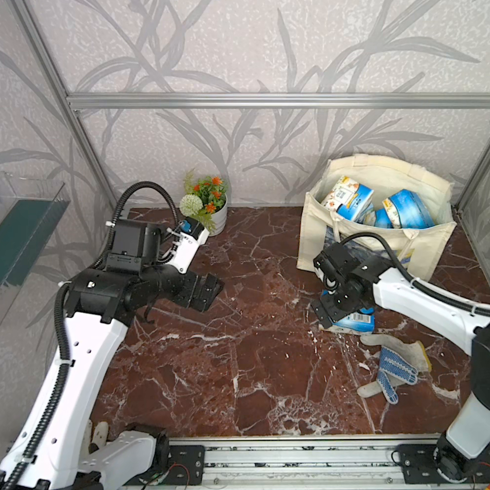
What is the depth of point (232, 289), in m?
1.031
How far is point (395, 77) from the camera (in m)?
0.939
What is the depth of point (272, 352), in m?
0.911
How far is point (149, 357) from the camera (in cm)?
90.6
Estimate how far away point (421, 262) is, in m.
0.892
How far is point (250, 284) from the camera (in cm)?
104.3
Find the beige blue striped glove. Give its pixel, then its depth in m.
(404, 362), 0.871 m
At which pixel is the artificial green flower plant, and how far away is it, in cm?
(202, 199), 105.5 cm
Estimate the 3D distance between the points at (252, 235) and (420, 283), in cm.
66.3
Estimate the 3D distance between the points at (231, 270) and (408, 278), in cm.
59.8
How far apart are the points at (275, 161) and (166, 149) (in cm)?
33.3
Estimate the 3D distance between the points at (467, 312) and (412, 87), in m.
0.690
